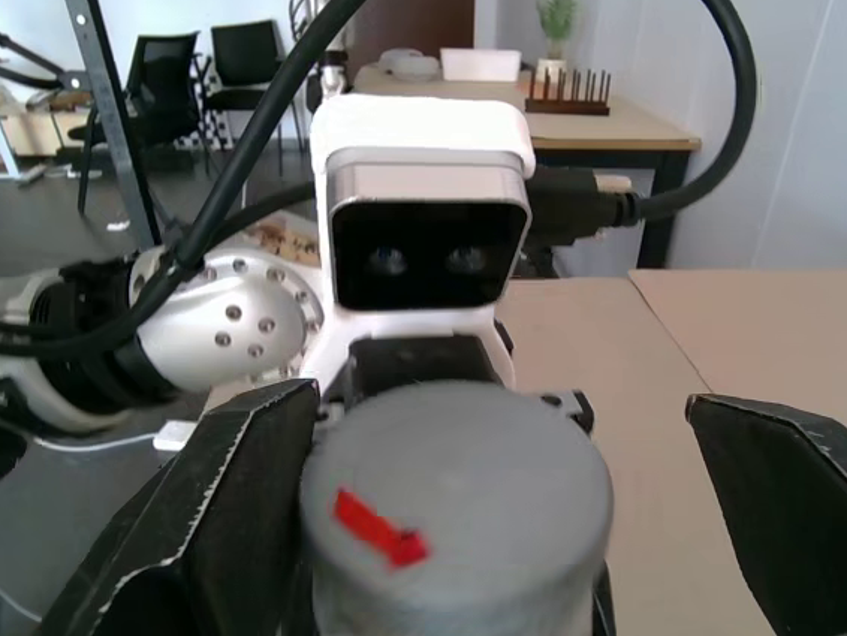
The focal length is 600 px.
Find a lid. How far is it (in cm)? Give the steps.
Location: (455, 491)
Opposite edges: (299, 498), (605, 553)
Size in pixels = sqrt((605 - 299)^2 + (553 - 498)^2) = 311 px
Actual size: about 4.3 cm
Distance = focal length * actual size / size in pixels = 600 * 4.3 / 311 = 8.3 cm
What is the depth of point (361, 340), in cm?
15.3
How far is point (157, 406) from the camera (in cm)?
24.4
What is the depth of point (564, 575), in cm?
7.6
